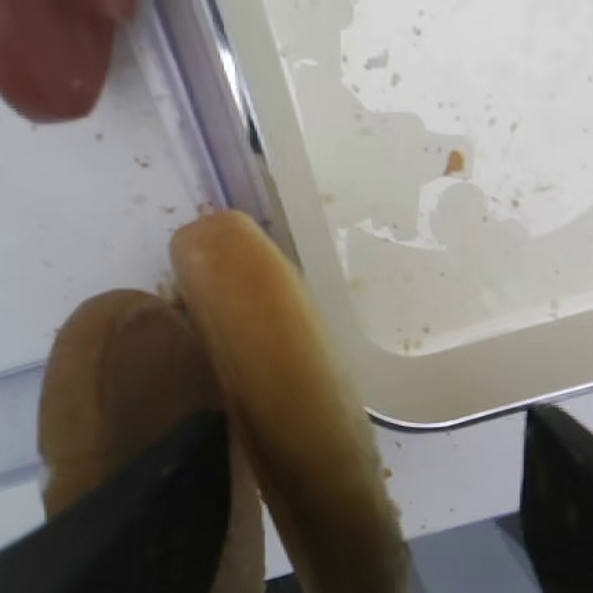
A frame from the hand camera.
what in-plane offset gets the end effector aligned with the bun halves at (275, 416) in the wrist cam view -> Left: 1.6 cm, up: 1.7 cm
